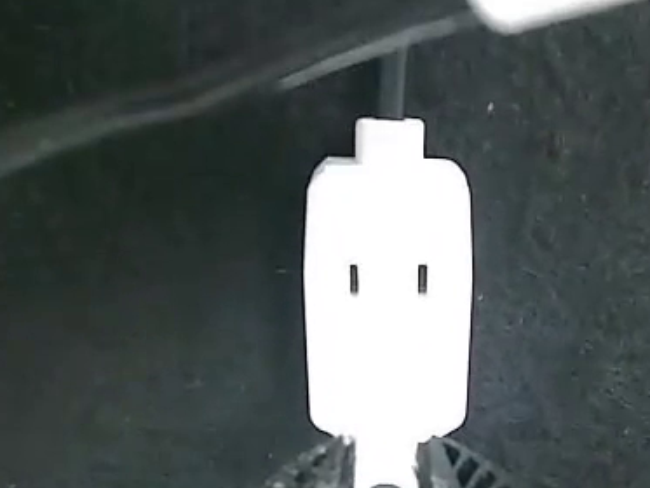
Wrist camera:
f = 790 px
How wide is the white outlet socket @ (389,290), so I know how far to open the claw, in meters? Approximately 0.029m.
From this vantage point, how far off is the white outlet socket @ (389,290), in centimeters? Its depth is about 13.4cm.
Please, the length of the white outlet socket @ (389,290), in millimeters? I make the white outlet socket @ (389,290) about 62mm.
